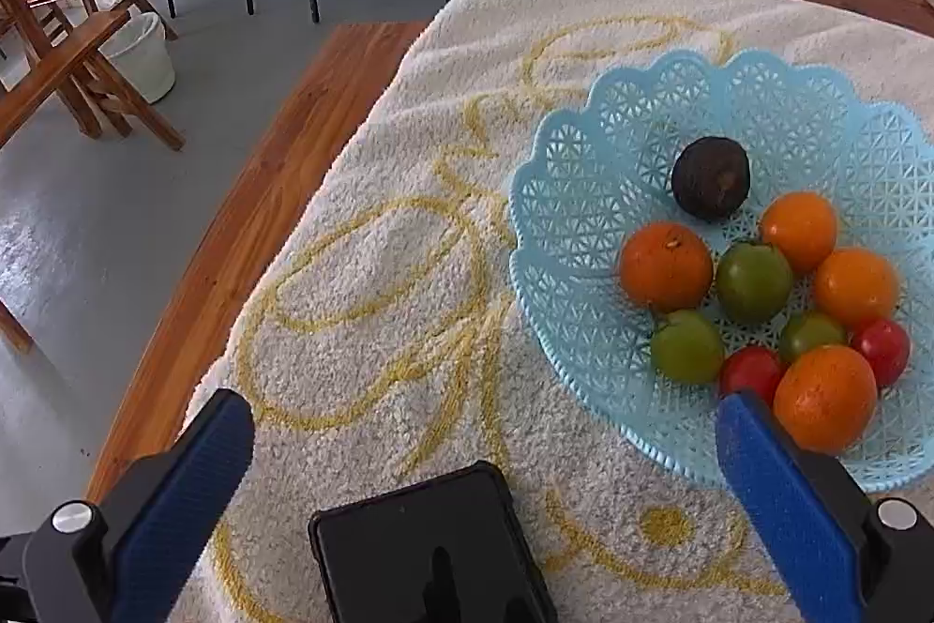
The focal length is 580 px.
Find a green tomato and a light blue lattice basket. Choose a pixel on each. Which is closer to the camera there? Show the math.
Green tomato: pixel (685, 345), depth ~ 20.2 cm
Light blue lattice basket: pixel (592, 180), depth ~ 25.7 cm
Compare the depths: 20.2 < 25.7
Closer to the camera: green tomato
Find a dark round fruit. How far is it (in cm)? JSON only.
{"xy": [712, 172], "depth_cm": 24.5}
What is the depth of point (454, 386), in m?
0.231
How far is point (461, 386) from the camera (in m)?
0.230
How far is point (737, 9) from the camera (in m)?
0.377
